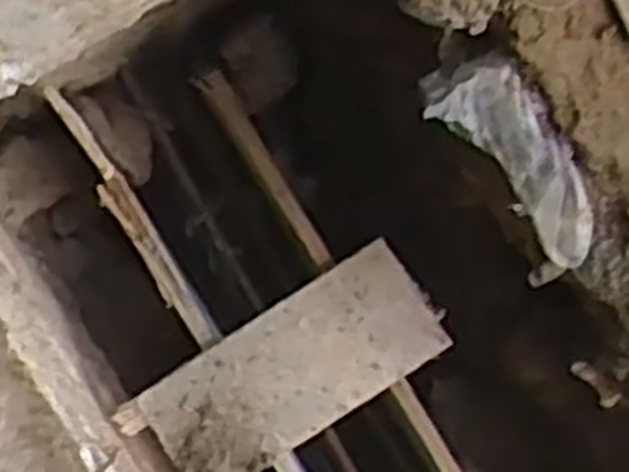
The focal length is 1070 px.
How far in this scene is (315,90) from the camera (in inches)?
54.45

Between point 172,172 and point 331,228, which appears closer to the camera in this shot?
point 172,172

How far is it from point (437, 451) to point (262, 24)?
550mm

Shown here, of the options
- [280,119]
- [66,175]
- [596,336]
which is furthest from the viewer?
[280,119]

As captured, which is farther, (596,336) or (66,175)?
(66,175)

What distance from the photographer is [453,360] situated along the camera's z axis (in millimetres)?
1414

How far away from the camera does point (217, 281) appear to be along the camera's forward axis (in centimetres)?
137.7

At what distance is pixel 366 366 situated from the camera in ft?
3.725

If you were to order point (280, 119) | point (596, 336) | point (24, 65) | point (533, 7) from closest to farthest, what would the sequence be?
point (24, 65)
point (533, 7)
point (596, 336)
point (280, 119)

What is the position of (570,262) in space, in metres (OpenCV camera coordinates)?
(0.202, 0.021, 0.857)

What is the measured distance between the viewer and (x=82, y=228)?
1391mm

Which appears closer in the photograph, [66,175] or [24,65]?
[24,65]

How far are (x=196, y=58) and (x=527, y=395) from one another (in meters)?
0.579

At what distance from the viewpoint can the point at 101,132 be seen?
1.203m

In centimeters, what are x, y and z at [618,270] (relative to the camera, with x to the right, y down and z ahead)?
(24.0, 2.7, 86.0)

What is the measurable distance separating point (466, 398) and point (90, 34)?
927mm

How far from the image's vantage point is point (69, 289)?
4.600ft

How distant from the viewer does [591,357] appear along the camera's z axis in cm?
112.7

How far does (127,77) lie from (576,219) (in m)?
0.660

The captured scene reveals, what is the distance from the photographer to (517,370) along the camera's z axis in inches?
51.41

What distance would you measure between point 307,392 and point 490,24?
0.472 m

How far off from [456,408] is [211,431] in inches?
19.74

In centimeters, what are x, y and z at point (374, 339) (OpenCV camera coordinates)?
(6.4, 11.0, 114.5)
